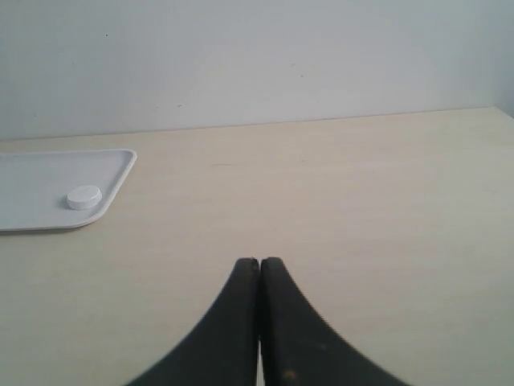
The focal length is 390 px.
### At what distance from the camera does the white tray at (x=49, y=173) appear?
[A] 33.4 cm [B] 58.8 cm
B

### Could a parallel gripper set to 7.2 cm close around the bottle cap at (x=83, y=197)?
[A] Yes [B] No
A

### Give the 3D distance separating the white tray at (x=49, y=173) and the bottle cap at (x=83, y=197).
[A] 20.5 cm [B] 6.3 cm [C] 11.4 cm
C

